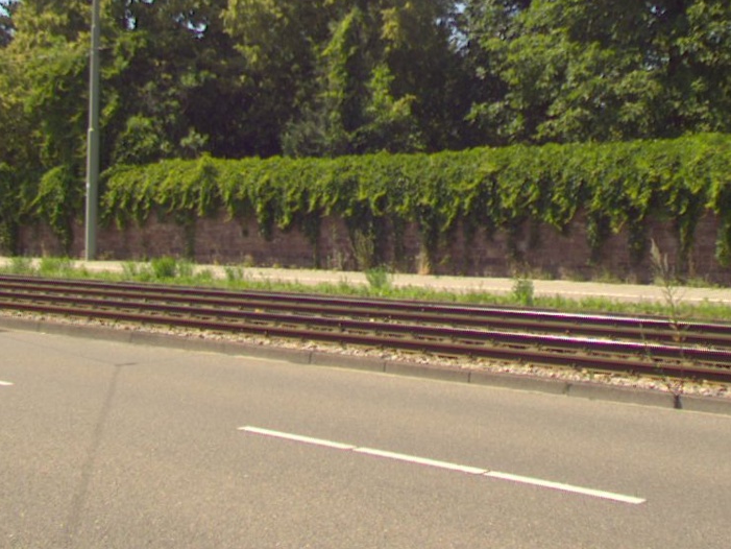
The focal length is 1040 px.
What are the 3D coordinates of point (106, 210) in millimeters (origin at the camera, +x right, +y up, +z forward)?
(-8149, 1977, 32472)

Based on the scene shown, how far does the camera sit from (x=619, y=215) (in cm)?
2194

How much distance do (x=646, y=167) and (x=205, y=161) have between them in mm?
17603

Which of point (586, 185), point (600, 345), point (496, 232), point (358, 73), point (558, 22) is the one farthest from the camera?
point (358, 73)

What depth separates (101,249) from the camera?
3324 cm

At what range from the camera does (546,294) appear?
20250mm

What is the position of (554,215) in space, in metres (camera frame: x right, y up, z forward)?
(4.12, 1.27, 22.88)

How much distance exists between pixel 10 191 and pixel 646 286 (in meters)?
23.1

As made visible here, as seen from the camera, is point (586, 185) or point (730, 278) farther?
point (586, 185)

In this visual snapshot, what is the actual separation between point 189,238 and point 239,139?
7.49 meters

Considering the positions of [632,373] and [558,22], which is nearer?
[632,373]

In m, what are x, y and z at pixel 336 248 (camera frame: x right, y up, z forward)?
(-0.77, 0.66, 27.02)

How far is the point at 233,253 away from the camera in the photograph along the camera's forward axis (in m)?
29.6

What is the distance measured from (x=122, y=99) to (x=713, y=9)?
1962 centimetres

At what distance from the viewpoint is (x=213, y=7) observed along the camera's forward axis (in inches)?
1467

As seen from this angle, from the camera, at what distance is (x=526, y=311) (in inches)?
685

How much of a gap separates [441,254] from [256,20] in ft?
42.9

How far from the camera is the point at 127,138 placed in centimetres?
3331

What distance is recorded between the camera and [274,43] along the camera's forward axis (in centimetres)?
3474

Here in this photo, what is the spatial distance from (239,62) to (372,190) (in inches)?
519

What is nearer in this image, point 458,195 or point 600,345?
point 600,345

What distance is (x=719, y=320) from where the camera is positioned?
608 inches

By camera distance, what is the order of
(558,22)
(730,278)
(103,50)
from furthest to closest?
1. (103,50)
2. (558,22)
3. (730,278)
